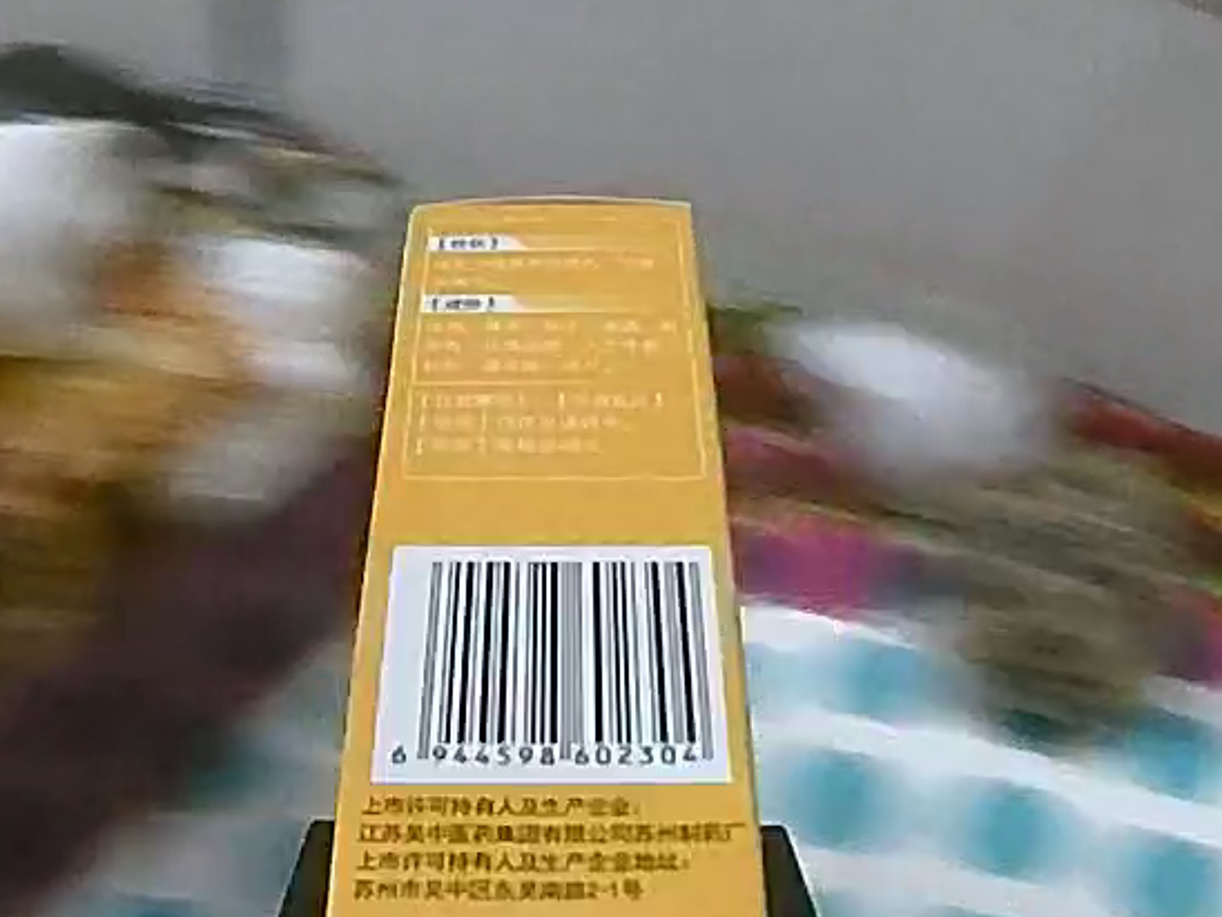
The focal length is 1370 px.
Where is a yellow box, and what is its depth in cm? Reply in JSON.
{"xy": [542, 898], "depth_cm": 9.0}
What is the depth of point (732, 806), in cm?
9.4
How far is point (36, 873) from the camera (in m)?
0.239
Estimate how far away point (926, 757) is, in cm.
26.8
